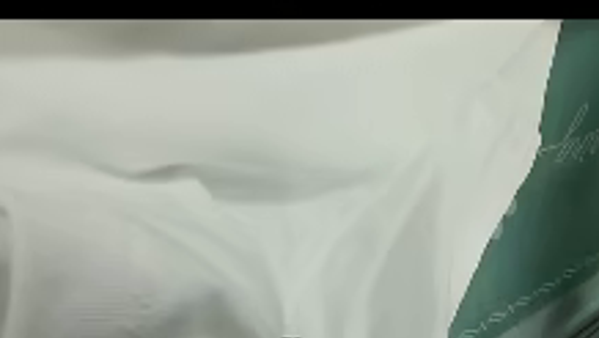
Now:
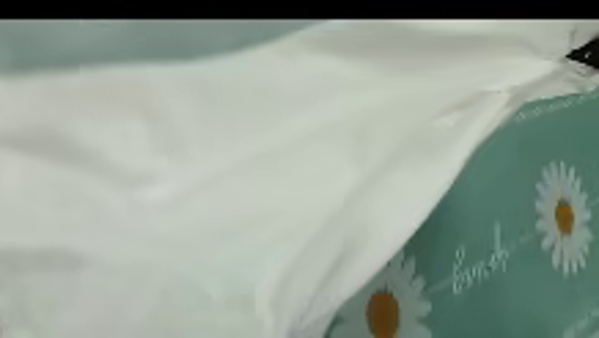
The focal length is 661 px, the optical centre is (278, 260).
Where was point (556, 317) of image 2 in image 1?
out of view
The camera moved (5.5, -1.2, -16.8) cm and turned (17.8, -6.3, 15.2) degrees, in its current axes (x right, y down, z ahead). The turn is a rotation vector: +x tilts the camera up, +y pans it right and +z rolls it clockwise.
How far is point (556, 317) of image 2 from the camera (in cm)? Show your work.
In image 1: out of view, so can't triangulate
Depth by eye ≈ 65.7 cm
